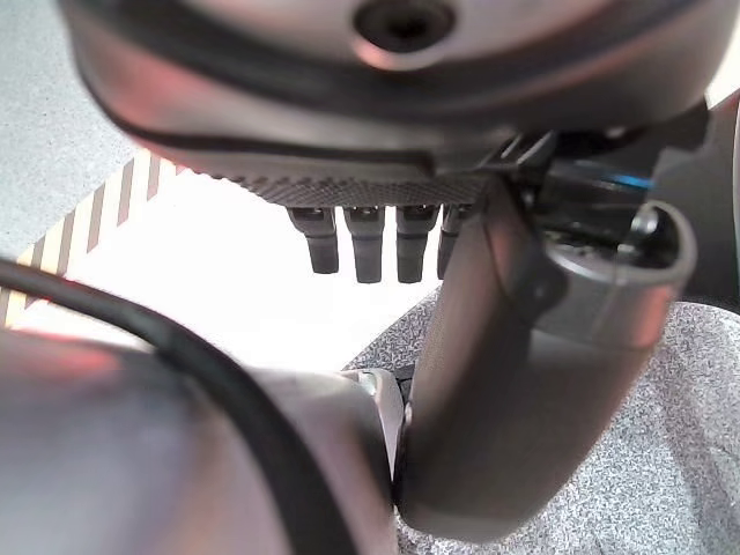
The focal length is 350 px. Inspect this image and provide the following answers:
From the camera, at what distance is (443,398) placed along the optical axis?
0.082 meters

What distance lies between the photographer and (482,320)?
0.073m

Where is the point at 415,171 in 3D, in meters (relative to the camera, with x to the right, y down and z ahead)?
(0.006, -0.026, 0.074)

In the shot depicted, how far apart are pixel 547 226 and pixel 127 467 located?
3.48 inches

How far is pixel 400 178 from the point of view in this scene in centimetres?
7.8

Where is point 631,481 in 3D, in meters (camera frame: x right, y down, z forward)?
(0.345, 0.264, 0.488)

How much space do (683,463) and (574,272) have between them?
634 mm

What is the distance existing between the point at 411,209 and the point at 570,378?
65 mm

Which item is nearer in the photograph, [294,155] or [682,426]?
[294,155]

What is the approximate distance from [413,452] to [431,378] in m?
0.021

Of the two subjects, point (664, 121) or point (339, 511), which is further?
point (339, 511)

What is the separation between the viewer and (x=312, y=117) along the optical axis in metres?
0.063

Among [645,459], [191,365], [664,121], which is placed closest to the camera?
[664,121]

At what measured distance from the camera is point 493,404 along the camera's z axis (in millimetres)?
76

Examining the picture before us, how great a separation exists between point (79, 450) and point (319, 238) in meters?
0.103

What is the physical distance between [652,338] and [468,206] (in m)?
0.048

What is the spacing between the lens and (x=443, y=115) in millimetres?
63

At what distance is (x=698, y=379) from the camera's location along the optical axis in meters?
0.518

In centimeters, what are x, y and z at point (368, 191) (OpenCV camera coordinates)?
(-0.4, -2.5, 8.5)

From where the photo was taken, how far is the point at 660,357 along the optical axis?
0.523 metres

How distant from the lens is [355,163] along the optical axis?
0.232ft

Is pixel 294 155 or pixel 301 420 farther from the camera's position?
pixel 301 420

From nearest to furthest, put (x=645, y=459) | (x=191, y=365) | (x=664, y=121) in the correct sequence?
(x=664, y=121) < (x=191, y=365) < (x=645, y=459)
